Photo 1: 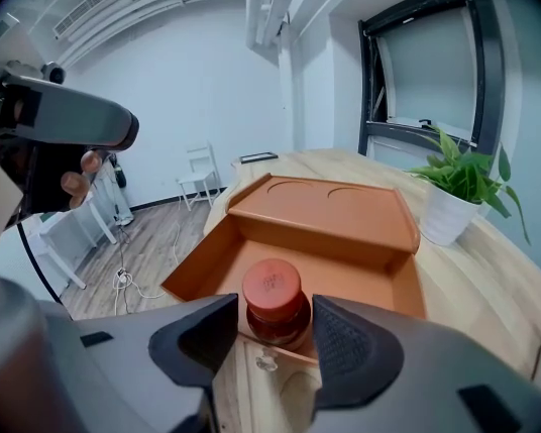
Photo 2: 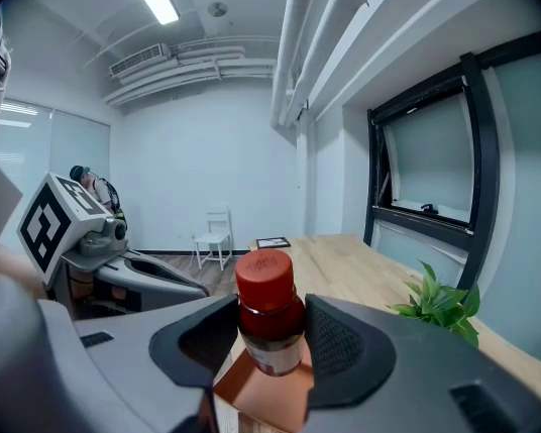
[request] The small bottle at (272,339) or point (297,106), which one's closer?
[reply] the small bottle at (272,339)
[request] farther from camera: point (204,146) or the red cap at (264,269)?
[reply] point (204,146)
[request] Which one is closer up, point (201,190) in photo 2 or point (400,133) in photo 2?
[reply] point (400,133) in photo 2
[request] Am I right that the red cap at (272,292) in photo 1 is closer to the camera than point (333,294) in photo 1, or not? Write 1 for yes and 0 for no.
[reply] 1
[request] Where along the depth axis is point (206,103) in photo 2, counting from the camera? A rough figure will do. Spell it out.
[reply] one thousand nine hundred seventy-three millimetres
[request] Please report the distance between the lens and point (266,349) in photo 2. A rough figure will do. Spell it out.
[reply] eighty-three millimetres
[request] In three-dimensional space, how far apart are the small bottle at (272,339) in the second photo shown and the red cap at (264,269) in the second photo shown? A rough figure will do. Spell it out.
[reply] forty-nine millimetres
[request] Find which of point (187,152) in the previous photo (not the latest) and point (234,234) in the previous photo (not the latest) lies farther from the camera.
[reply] point (187,152) in the previous photo (not the latest)
